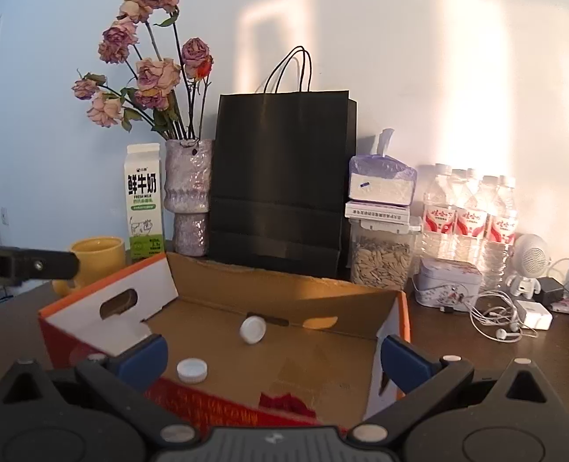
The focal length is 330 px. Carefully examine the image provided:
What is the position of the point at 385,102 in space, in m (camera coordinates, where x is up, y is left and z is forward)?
(0.249, -0.193, 0.576)

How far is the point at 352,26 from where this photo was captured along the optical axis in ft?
1.839

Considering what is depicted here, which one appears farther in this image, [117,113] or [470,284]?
[117,113]

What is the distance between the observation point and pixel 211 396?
7.18 inches

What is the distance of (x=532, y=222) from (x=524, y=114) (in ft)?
0.694

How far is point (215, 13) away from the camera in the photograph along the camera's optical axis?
651mm

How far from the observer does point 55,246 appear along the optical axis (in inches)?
40.90

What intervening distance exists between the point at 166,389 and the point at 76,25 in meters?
1.243

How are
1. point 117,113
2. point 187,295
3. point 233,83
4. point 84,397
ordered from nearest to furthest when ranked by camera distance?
1. point 84,397
2. point 187,295
3. point 117,113
4. point 233,83

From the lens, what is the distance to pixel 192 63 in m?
0.491

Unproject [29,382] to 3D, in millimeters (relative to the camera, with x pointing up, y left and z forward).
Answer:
(-39, 68, 60)

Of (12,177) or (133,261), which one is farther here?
(12,177)

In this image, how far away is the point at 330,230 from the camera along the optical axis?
53.9cm

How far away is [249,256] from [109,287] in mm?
303

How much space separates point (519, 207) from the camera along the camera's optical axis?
0.516 m

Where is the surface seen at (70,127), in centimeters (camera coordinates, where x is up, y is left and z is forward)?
(36.6, 71.4, 89.5)

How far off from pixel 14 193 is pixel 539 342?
5.965 feet

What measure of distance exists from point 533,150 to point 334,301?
49.9 centimetres

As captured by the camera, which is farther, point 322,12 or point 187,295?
point 322,12

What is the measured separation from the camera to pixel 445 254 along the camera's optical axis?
21.57 inches

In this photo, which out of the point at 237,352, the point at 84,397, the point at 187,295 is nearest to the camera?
the point at 84,397

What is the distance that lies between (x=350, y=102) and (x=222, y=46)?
0.371 m

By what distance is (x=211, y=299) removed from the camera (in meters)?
0.443
